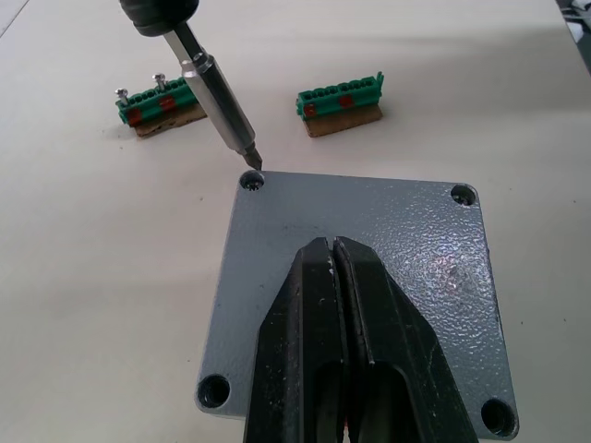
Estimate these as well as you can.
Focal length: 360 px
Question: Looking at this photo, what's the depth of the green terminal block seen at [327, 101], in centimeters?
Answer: Approx. 18.4cm.

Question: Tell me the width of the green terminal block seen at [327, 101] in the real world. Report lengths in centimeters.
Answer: Approx. 1.2cm.

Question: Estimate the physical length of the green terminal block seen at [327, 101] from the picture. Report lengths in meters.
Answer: Approx. 0.044m.

